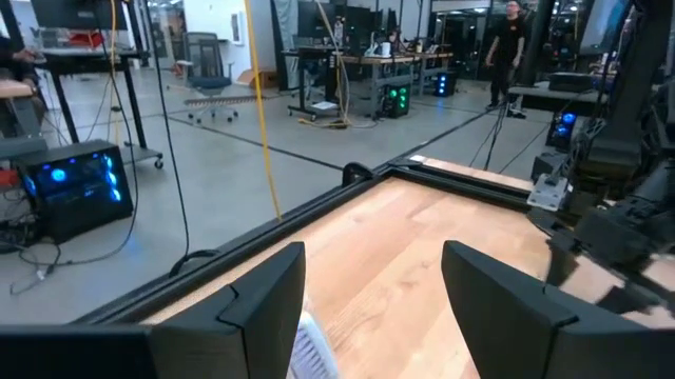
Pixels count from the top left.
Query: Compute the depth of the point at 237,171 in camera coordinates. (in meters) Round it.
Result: 3.13m.
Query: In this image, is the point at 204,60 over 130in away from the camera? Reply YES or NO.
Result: YES.
